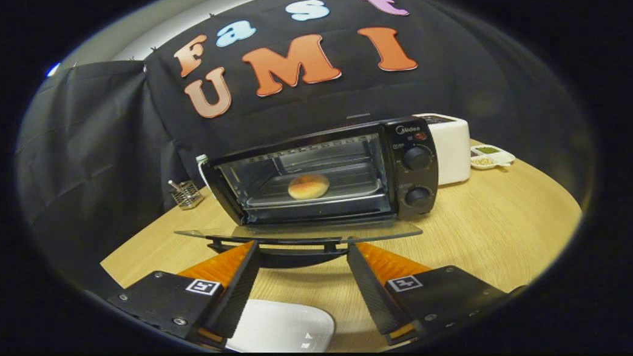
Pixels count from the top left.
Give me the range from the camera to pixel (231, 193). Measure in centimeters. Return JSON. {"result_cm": 34.8}
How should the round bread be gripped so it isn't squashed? Gently, by its sides
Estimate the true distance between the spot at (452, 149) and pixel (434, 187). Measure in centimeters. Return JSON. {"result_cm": 14.5}
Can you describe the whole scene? A two-fingered gripper faces a black toaster oven with its door open and a round piece of bread inside, on a light wooden table. A white object stands beside the oven, and another white item lies near the gripper. Behind the table, a black curtain carries colorful letters reading "Fast UMI".
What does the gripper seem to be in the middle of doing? Putting in or taking out food
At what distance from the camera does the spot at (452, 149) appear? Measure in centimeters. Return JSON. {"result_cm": 32.4}
